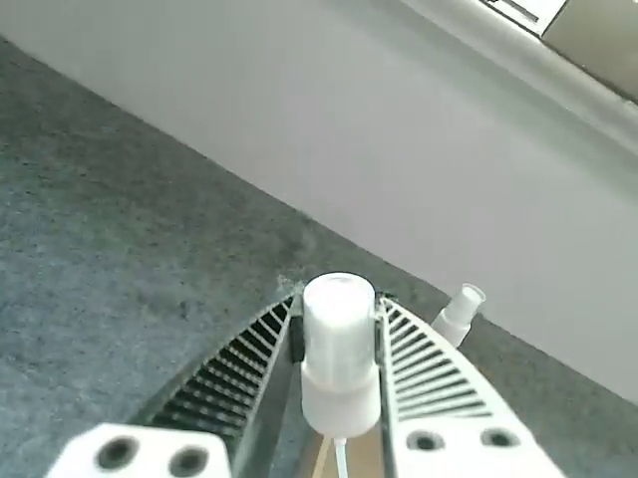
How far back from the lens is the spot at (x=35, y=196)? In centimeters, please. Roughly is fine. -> 37 cm
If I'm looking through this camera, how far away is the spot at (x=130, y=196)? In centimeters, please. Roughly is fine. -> 42 cm
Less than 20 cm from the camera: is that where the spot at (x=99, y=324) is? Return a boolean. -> False
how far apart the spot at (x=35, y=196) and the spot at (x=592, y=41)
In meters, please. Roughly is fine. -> 0.46 m
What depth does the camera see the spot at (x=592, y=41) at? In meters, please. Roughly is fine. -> 0.36 m
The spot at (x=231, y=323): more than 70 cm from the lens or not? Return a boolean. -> False
